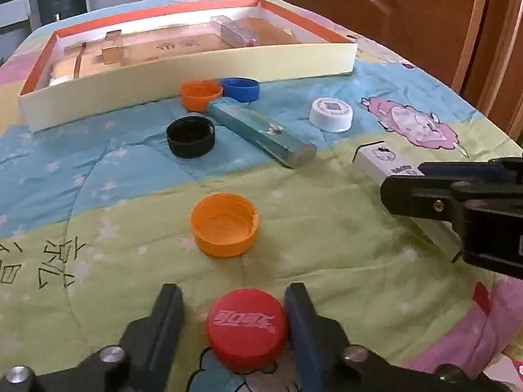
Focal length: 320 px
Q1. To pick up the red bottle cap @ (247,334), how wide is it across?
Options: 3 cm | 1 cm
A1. 3 cm

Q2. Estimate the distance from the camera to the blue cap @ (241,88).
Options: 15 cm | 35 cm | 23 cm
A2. 23 cm

